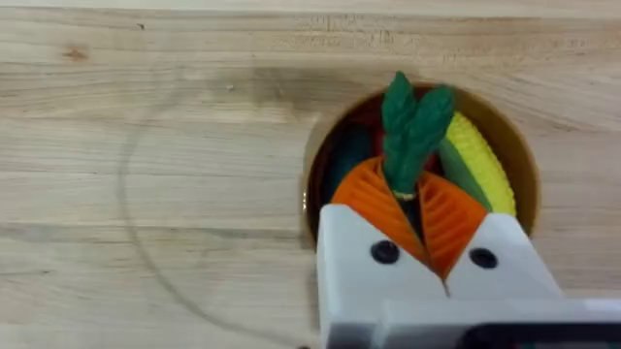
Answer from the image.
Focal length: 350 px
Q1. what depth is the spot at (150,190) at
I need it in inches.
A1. Estimated at 11.6 in.

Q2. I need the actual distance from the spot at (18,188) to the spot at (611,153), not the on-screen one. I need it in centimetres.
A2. The distance is about 49.4 cm.

